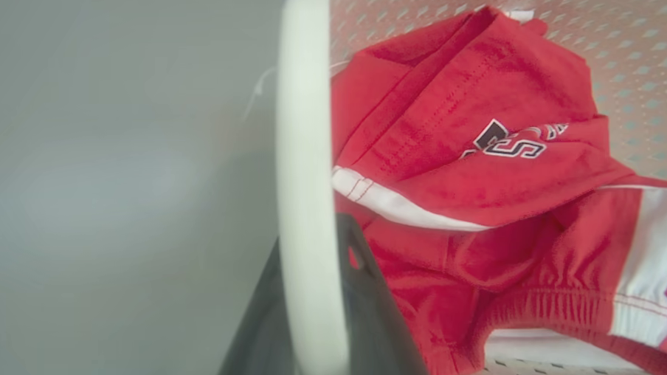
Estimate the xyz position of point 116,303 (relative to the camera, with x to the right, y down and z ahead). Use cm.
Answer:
(-13.1, 7.0, 21.3)

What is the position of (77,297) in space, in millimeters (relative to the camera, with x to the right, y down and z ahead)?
(-152, 65, 207)

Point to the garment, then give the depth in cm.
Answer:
(482, 173), 19.1 cm

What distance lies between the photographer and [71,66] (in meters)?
0.210

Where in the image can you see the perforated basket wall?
(666, 26)

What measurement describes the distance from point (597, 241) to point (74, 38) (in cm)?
30.8

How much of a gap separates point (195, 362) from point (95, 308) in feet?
0.224

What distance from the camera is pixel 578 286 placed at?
0.565 ft

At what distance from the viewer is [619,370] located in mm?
191

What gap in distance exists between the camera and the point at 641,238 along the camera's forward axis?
167 millimetres

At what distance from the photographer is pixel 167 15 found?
8.94 inches

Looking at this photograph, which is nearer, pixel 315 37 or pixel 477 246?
pixel 315 37

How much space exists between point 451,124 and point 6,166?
255mm

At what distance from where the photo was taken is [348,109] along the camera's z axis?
0.219 m

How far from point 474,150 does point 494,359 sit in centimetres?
12.6

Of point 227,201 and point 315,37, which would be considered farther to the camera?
point 227,201

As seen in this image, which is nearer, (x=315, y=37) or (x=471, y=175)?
(x=315, y=37)

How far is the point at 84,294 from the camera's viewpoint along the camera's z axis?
8.19 inches

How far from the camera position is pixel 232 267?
0.234 meters
